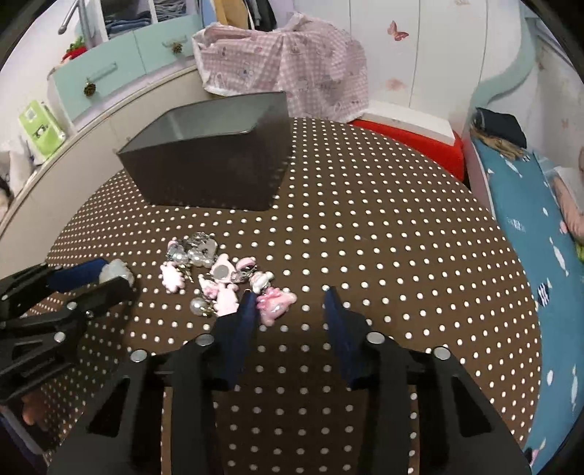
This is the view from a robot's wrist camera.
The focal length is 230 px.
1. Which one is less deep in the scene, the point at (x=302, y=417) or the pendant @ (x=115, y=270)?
point at (x=302, y=417)
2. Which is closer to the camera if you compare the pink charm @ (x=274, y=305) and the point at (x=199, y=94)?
pink charm @ (x=274, y=305)
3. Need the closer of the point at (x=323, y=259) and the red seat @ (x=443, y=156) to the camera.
point at (x=323, y=259)
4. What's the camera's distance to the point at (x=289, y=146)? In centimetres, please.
21.3
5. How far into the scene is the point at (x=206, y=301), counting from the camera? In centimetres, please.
12.9
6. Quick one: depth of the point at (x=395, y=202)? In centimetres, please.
17.0
